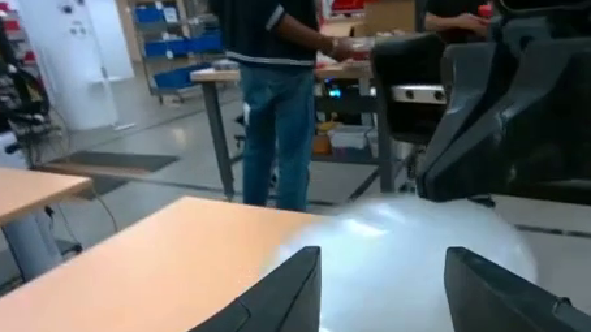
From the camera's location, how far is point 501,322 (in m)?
0.069

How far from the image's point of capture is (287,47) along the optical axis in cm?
173.9

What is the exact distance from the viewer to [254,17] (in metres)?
1.689

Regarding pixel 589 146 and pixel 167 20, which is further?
pixel 167 20

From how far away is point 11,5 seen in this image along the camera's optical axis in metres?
4.157

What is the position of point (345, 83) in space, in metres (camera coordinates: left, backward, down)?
(-0.301, -2.492, -0.479)

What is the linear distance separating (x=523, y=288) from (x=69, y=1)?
4.783m

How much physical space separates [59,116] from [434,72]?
15.408 ft

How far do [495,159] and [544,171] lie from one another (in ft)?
0.084

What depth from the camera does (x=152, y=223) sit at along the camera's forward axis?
3.731 ft

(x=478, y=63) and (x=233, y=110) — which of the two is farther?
(x=233, y=110)

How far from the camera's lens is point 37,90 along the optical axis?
210.2 cm

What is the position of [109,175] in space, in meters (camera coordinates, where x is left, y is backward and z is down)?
(1.428, -3.465, 0.079)

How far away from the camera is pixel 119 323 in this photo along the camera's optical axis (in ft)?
2.524

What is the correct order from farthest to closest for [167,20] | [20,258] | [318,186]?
[167,20] → [318,186] → [20,258]

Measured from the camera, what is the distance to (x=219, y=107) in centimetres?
261.5

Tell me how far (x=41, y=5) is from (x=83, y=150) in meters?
1.303
